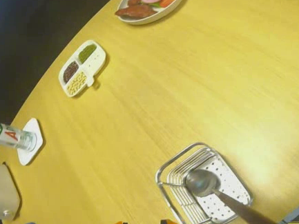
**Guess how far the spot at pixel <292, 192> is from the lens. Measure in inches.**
9.1

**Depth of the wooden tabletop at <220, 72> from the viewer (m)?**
0.358

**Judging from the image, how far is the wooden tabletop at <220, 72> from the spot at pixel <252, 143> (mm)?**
147

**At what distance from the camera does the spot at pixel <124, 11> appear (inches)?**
21.6

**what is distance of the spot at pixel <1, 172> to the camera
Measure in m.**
0.571

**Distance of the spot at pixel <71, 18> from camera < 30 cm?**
no

